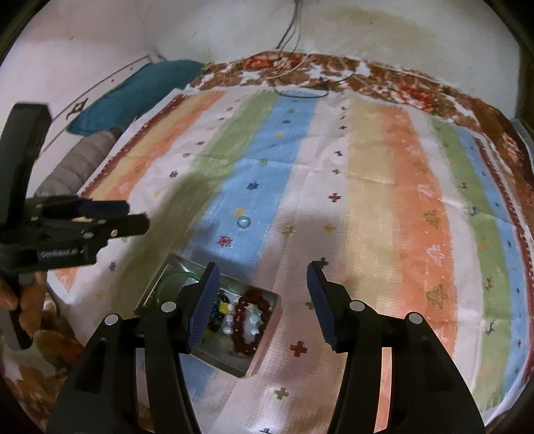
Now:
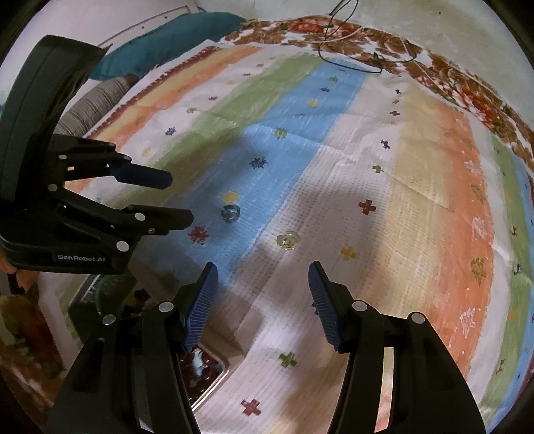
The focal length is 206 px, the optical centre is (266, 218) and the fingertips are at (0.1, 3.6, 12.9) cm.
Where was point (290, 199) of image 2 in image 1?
[282, 204]
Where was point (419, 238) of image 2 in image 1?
[376, 208]
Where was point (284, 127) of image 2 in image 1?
[264, 157]
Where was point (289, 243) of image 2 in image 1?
[289, 230]
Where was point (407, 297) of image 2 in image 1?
[379, 247]
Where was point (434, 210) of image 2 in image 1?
[383, 188]
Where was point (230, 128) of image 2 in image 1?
[223, 165]
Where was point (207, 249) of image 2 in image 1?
[234, 249]
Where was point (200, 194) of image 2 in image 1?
[217, 215]
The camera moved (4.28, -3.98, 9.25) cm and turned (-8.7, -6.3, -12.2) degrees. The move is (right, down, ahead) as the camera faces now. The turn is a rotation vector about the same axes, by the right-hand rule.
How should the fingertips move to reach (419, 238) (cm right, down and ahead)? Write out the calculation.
Match in image 1: (376, 208)
Lens distortion: too large to triangulate
Estimated depth ≈ 18.0 cm
Right of the camera ≈ 16.8 cm
Down from the camera ≈ 2.2 cm
Offset = (right, down, depth) - fingertips = (16.8, 2.2, 18.0) - (0.1, 3.6, 12.9) = (16.7, -1.4, 5.1) cm
Is that point where the fingertips would close? no
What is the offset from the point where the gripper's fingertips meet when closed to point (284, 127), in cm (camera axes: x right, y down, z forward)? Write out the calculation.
Match in image 1: (264, 157)
Lens distortion: too large to triangulate
Estimated depth ≈ 28.1 cm
Right of the camera ≈ 2.7 cm
Down from the camera ≈ -13.5 cm
Offset = (right, down, depth) - fingertips = (2.7, -13.5, 28.1) - (0.1, 3.6, 12.9) = (2.6, -17.1, 15.2) cm
Is that point where the fingertips would close? no
